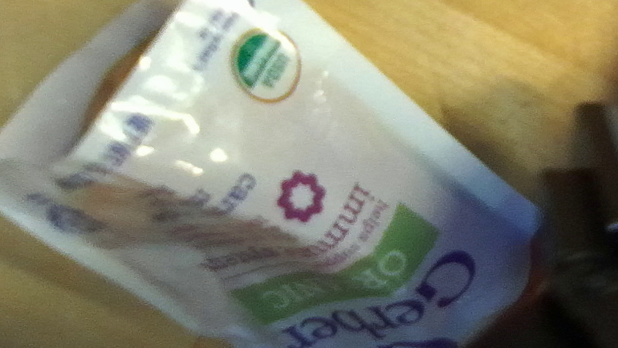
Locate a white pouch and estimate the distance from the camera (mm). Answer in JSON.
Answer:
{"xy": [292, 195], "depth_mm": 143}

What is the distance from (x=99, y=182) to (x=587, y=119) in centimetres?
7.9

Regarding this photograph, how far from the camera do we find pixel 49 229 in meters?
0.168

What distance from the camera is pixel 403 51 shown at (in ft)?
0.524

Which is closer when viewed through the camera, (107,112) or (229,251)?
(107,112)

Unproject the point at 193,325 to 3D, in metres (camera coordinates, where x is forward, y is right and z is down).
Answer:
(0.190, -0.023, 0.032)

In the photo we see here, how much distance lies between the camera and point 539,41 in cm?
15.5

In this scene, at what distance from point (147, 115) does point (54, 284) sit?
84 millimetres

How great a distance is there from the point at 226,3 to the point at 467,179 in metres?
0.055

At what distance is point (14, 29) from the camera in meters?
0.166

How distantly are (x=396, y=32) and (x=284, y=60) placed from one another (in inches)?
1.10

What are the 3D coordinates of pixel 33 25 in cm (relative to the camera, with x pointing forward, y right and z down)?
(16.6, -5.0, -2.8)

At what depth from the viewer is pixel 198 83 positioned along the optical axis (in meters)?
0.135

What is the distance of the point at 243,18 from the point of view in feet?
0.449

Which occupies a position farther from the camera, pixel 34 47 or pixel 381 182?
pixel 34 47

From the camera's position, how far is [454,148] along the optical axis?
15.6 cm

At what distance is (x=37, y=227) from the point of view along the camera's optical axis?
169mm

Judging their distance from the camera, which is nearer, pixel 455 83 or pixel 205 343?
pixel 455 83
